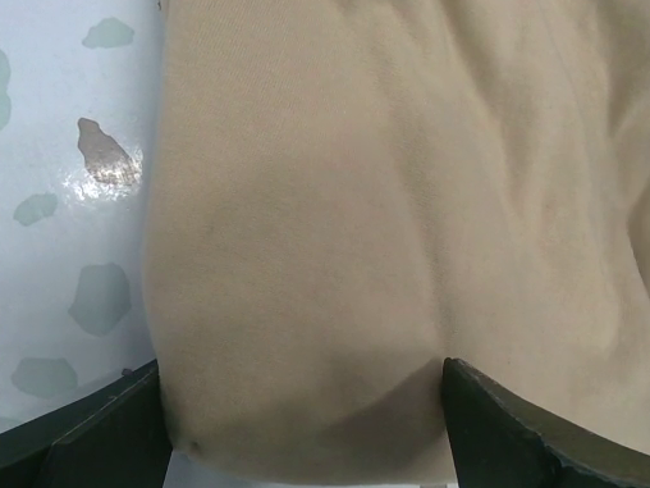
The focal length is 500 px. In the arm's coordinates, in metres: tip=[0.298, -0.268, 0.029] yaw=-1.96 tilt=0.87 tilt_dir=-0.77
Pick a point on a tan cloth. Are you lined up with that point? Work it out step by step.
Tan cloth: pixel (415, 170)
Going straight down, the gripper lands at: (312, 369)
Offset right in the picture ≈ 0.030 m
Offset up in the picture ≈ 0.060 m
Picture right, in the arm's axes = (cos(yaw), sin(yaw)) = (cos(-1.96), sin(-1.96)) = (-0.379, -0.925)
Picture up, in the arm's axes = (-sin(yaw), cos(yaw)) = (0.925, -0.379)
Move = offset right · picture right + offset up · picture up = 0.030 · (-0.379, -0.925) + 0.060 · (0.925, -0.379) = (0.044, -0.050) m
Target = tip + move = (0.298, -0.268) + (0.044, -0.050) = (0.342, -0.318) m
Length of the move = √(0.044² + (-0.050)²) = 0.067 m
Lined up (within 0.02 m)? 0.067 ≥ 0.02, so no
